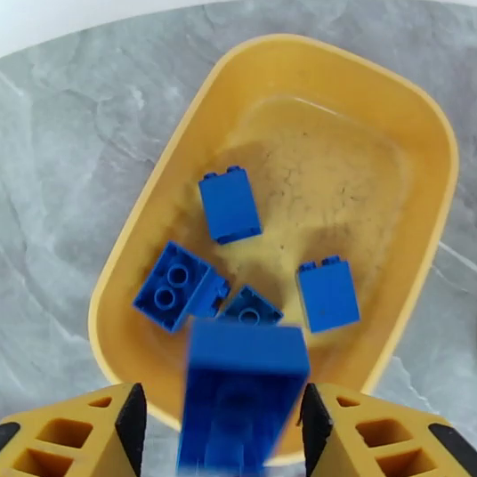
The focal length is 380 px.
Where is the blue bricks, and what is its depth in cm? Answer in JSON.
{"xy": [229, 205], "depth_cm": 23.5}
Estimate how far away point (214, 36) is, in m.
0.303
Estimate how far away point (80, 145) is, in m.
0.301
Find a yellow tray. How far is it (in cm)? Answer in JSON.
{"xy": [425, 138], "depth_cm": 21.6}
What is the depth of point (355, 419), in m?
0.069
